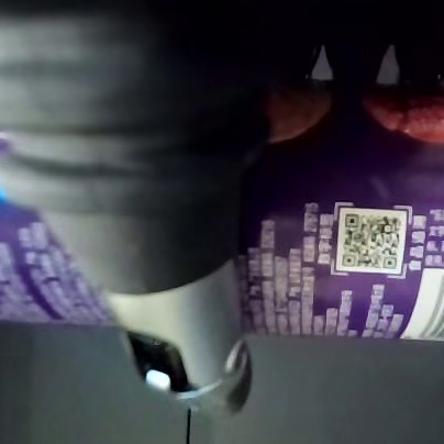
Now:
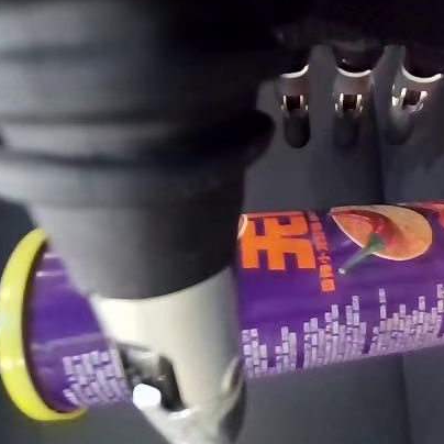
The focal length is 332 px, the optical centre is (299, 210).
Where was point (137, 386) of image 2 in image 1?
on the gripper
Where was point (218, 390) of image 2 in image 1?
on the gripper
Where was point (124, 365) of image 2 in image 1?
on the gripper
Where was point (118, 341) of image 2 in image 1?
on the gripper
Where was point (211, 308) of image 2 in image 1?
on the gripper
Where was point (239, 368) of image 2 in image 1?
on the gripper
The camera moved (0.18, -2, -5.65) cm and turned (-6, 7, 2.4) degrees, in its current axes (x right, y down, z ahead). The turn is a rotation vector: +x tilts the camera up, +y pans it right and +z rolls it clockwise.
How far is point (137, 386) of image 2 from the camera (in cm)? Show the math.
In image 1: it moves with the camera, so can't triangulate
Depth by eye: about 7.2 cm
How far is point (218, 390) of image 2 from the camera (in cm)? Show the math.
In image 1: it moves with the camera, so can't triangulate
Depth by eye: about 7.7 cm
